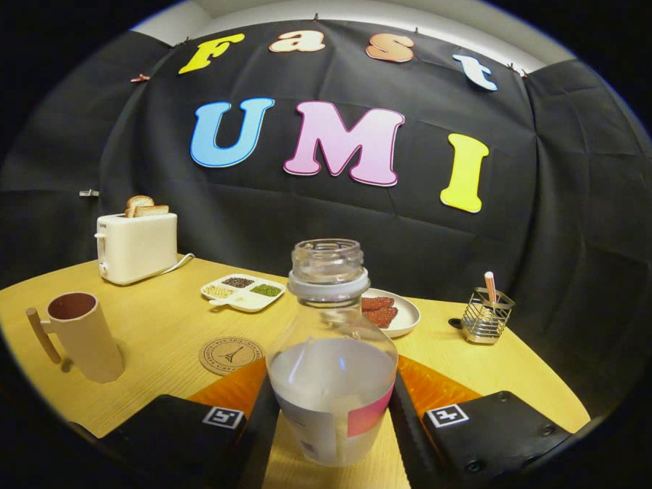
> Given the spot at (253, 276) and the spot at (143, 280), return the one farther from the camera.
the spot at (253, 276)
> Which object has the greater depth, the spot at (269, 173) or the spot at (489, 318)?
the spot at (269, 173)
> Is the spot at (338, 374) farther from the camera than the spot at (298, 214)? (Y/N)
N
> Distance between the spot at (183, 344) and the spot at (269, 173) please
approximately 59.5 cm
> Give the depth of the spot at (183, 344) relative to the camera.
approximately 24.7 cm
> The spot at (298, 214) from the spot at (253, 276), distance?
approximately 24.6 cm
